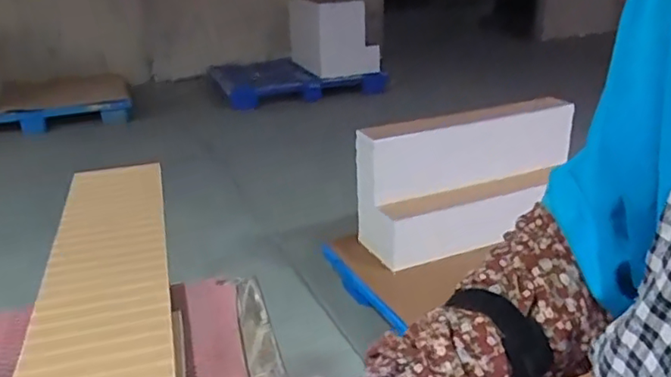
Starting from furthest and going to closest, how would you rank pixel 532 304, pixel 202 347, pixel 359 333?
pixel 359 333 → pixel 202 347 → pixel 532 304

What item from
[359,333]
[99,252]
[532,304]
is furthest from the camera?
[359,333]

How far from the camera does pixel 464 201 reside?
5.458ft

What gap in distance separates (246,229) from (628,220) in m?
1.847

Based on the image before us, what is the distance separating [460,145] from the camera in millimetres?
1693

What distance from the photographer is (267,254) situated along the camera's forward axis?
6.313 feet

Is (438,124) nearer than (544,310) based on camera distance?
No

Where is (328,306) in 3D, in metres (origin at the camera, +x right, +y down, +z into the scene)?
(-0.020, 0.330, 1.650)

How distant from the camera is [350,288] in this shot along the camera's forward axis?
172.1 centimetres

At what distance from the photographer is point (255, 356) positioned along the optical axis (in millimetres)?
499

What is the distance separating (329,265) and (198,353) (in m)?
1.306

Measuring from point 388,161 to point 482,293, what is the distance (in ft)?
4.135

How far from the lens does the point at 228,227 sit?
2.069 metres

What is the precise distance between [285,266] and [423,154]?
21.77 inches

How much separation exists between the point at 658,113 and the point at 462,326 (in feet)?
0.497

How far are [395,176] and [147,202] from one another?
0.971 m

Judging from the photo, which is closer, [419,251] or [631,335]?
[631,335]

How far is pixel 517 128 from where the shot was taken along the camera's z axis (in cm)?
173.7

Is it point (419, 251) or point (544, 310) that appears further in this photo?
point (419, 251)

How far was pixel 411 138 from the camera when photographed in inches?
64.24

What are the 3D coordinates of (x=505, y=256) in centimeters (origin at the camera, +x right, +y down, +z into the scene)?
(11.1, 4.4, 38.6)

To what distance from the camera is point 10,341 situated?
51.6 cm

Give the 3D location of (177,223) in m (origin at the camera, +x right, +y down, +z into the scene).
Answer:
(-0.534, 0.119, 2.004)
